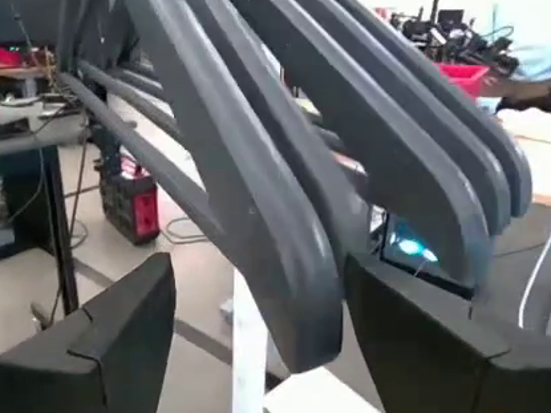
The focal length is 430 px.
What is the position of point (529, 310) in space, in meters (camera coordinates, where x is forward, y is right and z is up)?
(2.161, 1.173, -0.482)

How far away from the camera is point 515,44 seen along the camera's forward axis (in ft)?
9.31

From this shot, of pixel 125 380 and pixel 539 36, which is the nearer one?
pixel 125 380

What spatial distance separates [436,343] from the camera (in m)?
0.07

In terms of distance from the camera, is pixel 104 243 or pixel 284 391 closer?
pixel 284 391

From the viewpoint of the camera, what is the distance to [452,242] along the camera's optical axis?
14.6 centimetres

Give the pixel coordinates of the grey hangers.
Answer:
(387, 140)

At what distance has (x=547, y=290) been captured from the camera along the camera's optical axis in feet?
7.69

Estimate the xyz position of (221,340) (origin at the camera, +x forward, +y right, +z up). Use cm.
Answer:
(175.7, -22.6, -54.8)

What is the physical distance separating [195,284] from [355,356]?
811 mm

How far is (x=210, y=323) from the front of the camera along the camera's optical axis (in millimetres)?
1854

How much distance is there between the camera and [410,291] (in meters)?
0.09

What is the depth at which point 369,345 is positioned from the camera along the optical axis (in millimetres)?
96

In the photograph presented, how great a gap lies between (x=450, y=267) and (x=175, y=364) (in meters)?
1.63

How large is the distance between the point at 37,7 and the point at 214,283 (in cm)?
148.4

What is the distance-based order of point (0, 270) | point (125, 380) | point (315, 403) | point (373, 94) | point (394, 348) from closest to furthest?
point (125, 380) → point (394, 348) → point (373, 94) → point (315, 403) → point (0, 270)

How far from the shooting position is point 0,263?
2.17 m

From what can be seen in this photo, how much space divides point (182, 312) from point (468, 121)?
186.3 centimetres
